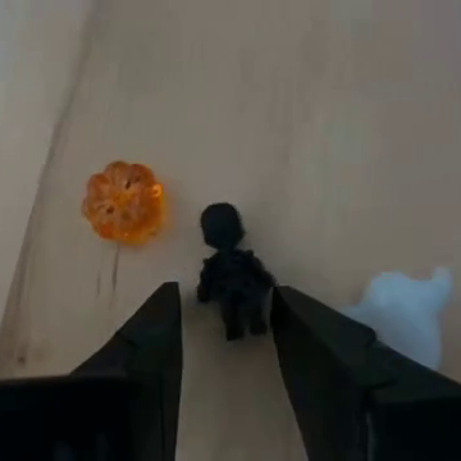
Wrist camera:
If the wrist rolled 180 degrees so the camera is upside down, would the orange pumpkin show up to the right or left of the white ghost? Right.
If someone looked at this image through the back of the sheet, on which side of the orange pumpkin would they see the white ghost, left or right? Left.
In a top-to-bottom list of what's in the photo, would the orange pumpkin be placed after the white ghost? No.
For a loop over y counting down from height-1 in top-left-origin pixel coordinates, which is reached first, the white ghost or the orange pumpkin? The white ghost.
